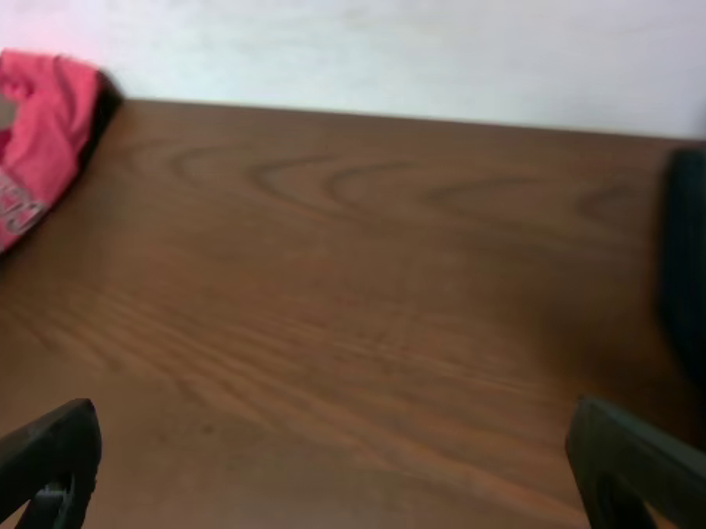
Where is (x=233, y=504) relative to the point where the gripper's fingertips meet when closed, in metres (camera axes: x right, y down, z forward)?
(-0.084, 0.143, 0.253)

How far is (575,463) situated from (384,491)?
0.27m

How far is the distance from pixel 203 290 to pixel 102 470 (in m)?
0.17

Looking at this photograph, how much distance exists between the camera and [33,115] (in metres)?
0.59

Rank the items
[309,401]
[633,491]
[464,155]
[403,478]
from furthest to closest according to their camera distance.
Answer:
[464,155] → [309,401] → [403,478] → [633,491]

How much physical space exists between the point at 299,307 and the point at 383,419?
12.4 cm

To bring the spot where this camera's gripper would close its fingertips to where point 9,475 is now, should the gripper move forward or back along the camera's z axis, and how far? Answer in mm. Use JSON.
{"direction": "back", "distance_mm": 27}

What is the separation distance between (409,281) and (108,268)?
12.57 inches

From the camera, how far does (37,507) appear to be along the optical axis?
0.08 metres

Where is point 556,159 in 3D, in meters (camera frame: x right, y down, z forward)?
(0.192, -0.100, 0.459)

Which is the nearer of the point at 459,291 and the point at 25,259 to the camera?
the point at 459,291

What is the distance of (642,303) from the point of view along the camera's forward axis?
372mm

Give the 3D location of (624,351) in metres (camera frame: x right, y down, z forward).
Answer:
(0.197, 0.064, 0.356)

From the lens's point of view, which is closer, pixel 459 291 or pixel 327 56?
pixel 459 291

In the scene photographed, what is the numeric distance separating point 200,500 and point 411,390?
0.18 metres

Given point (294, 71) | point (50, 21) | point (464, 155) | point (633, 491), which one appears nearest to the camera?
point (633, 491)

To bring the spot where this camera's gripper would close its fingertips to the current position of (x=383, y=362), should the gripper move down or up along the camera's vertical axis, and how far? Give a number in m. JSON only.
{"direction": "down", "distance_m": 0.044}

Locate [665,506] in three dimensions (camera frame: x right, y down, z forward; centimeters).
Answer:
(4.6, 3.5, 7.2)

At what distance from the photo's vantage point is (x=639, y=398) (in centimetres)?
33.7

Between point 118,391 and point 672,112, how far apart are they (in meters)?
0.55

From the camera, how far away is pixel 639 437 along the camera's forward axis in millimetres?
77

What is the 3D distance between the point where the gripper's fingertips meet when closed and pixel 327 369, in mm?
301

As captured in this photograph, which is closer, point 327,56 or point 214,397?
point 214,397

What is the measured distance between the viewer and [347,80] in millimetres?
514

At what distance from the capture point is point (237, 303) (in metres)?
0.44

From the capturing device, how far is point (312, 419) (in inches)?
14.59

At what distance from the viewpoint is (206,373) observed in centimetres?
40.8
